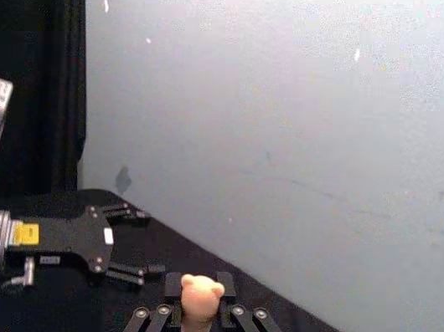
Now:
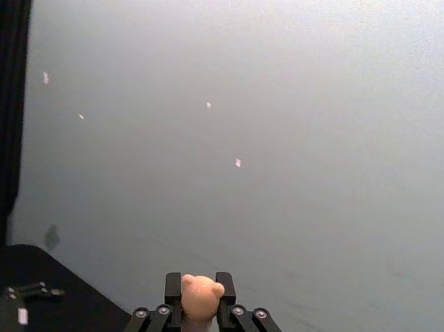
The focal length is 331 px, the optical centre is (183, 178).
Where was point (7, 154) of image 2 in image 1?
[73, 93]
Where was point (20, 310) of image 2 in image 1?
[105, 230]
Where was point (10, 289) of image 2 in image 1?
[92, 208]
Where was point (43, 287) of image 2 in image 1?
[126, 208]
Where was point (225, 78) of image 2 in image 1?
out of view
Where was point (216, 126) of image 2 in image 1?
[326, 16]
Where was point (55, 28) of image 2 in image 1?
out of view
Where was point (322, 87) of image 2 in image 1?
out of view
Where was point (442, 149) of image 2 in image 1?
out of view
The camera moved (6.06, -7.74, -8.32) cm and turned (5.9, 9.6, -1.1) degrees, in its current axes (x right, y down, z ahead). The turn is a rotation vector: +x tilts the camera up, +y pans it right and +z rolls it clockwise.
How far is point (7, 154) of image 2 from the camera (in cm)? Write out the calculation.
Same point in image 1: (73, 93)
Lens distortion: small
With the camera's turn undone = (73, 93) rotated by (-5.9, -9.6, 1.1) degrees = (12, 121)
Shift in y = 121 − 154 = -33 px
Pixels from centre = 121 − 178 = -57 px
Depth = (focal length × move down − pixels from centre × move ahead) ÷ shift = (331 × (-7.74) − (-57) × (-8.32)) ÷ (-33) = (-2561.94 − 474.24) ÷ (-33) = -3036.18 ÷ (-33) = 92.0 cm
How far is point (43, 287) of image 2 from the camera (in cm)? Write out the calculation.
Same point in image 1: (126, 208)
Lens distortion: small
With the camera's turn undone = (126, 208) rotated by (-5.9, -9.6, 1.1) degrees = (64, 243)
Shift in y = 243 − 287 = -44 px
Pixels from centre = 243 − 178 = 65 px
Depth = (focal length × move down − pixels from centre × move ahead) ÷ shift = (331 × (-7.74) − 65 × (-8.32)) ÷ (-44) = (-2561.94 − (-540.8)) ÷ (-44) = -2021.14 ÷ (-44) = 45.9 cm
